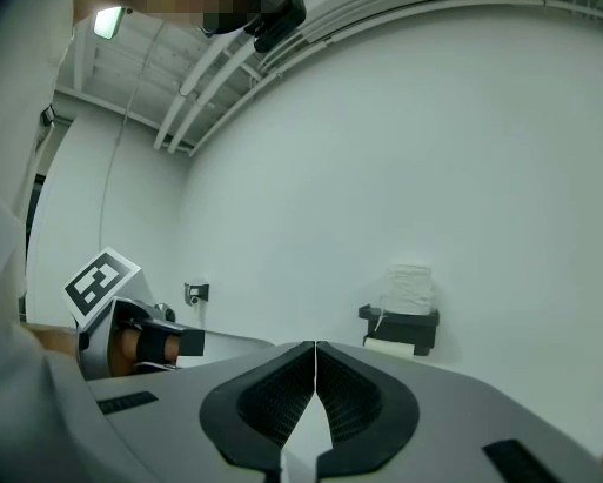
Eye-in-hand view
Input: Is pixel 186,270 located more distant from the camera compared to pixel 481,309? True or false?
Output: true
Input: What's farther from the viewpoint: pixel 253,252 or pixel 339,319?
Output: pixel 253,252
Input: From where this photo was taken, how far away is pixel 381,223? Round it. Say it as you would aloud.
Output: seventeen inches
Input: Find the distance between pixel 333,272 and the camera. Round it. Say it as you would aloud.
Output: twenty inches
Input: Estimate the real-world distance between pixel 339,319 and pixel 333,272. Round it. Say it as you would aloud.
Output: five inches
